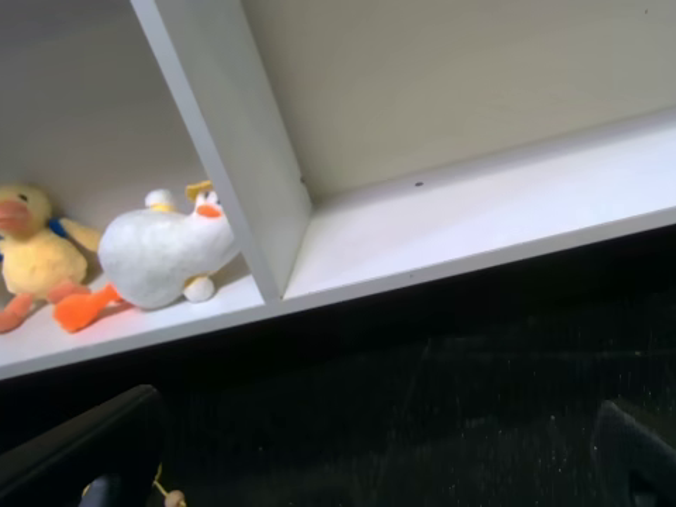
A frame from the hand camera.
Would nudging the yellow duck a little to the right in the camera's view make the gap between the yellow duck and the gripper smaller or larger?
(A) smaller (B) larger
A
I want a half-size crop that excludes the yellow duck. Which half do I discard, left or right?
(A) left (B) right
A
